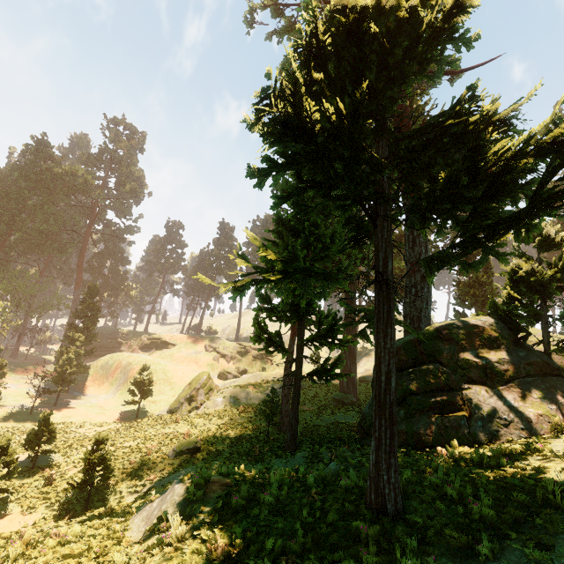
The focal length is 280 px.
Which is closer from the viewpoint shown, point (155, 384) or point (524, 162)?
point (524, 162)

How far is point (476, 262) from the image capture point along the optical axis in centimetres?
761

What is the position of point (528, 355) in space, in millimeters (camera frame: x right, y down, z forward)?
(10625, 3174, 12164)

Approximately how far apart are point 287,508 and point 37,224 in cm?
5990

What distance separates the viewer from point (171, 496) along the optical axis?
8.30m

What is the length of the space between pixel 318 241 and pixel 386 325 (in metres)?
13.1

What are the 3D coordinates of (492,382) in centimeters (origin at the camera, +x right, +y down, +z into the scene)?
(865, 415, 1161)

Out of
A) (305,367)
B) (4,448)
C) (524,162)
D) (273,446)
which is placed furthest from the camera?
(305,367)

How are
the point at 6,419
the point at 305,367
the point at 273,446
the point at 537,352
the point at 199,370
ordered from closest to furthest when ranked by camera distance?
1. the point at 537,352
2. the point at 273,446
3. the point at 6,419
4. the point at 199,370
5. the point at 305,367

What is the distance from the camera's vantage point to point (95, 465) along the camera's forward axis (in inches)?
576

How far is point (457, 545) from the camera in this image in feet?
16.4

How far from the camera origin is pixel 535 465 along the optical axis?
7082 mm

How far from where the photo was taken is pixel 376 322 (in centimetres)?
723

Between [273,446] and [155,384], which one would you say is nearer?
[273,446]

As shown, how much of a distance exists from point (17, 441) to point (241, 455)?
2131cm

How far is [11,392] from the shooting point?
3550cm

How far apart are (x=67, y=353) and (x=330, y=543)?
147 feet

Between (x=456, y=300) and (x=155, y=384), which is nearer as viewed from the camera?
(x=456, y=300)

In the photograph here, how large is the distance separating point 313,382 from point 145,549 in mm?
13219

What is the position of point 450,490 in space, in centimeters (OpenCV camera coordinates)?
(374, 462, 625)

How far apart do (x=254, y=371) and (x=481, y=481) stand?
174 ft

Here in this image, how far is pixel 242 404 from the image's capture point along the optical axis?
31.5 m

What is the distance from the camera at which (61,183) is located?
167ft
